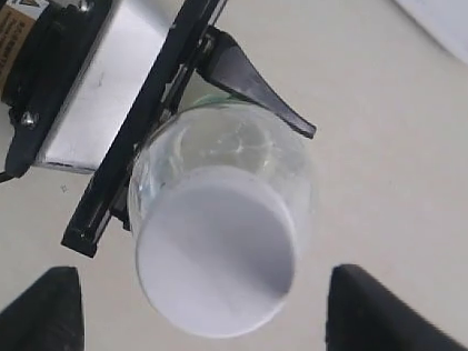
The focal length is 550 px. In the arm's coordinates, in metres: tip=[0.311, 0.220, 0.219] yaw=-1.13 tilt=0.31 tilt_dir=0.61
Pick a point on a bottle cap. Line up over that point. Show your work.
Bottle cap: pixel (218, 256)
Going straight down, the gripper lands at: (209, 283)
Offset right in the picture ≈ 0.002 m
Offset up in the picture ≈ 0.007 m
Picture right, in the arm's axes = (cos(yaw), sin(yaw)) = (cos(-1.13), sin(-1.13)) = (0.427, -0.904)
Picture up, in the arm's axes = (-sin(yaw), cos(yaw)) = (0.904, 0.427)
Move = offset right × picture right + offset up × picture up = 0.002 × (0.427, -0.904) + 0.007 × (0.904, 0.427) = (0.007, 0.001) m
Target = tip + move = (0.311, 0.220) + (0.007, 0.001) = (0.318, 0.221) m
Length of the move = √(0.007² + 0.001²) = 0.007 m
Already lined up (within 0.02 m)? 0.007 < 0.02, so yes
